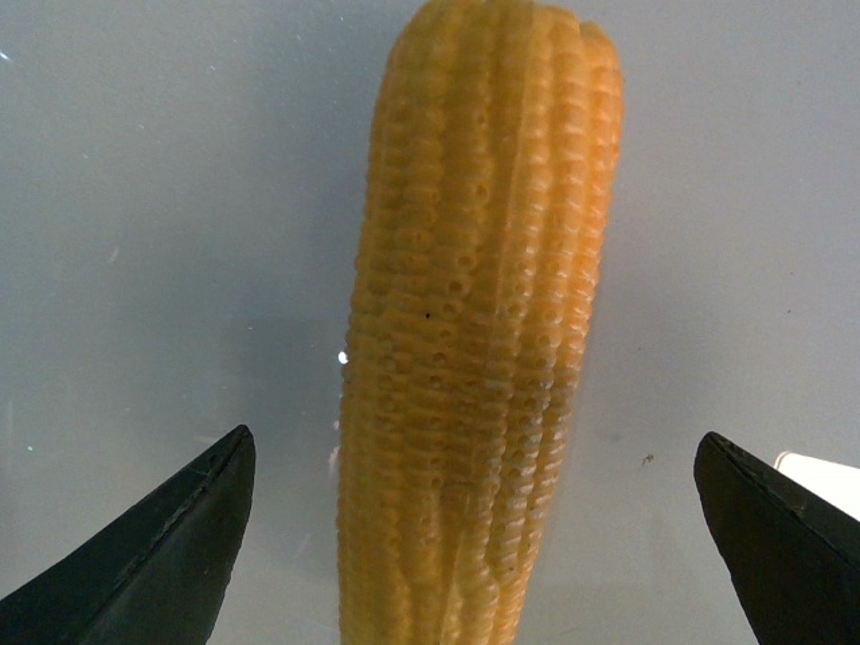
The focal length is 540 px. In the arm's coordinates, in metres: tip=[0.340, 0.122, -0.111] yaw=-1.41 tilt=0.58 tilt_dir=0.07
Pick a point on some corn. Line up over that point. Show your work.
Corn: pixel (477, 309)
Going straight down, the gripper lands at: (472, 448)
Error right in the picture ≈ -0.001 m
Error up in the picture ≈ 0.025 m
Picture right, in the arm's axes = (cos(yaw), sin(yaw)) = (cos(-1.41), sin(-1.41)) = (0.160, -0.987)
Picture up, in the arm's axes = (-sin(yaw), cos(yaw)) = (0.987, 0.160)
Move = error right * picture right + error up * picture up = -0.001 * (0.160, -0.987) + 0.025 * (0.987, 0.160) = (0.025, 0.005) m
Target = tip + move = (0.340, 0.122) + (0.025, 0.005) = (0.365, 0.127) m
Distance to move = sqrt(0.025^2 + 0.005^2) = 0.025 m
Lined up before the move (within 0.02 m)? 0.025 >= 0.02, so no
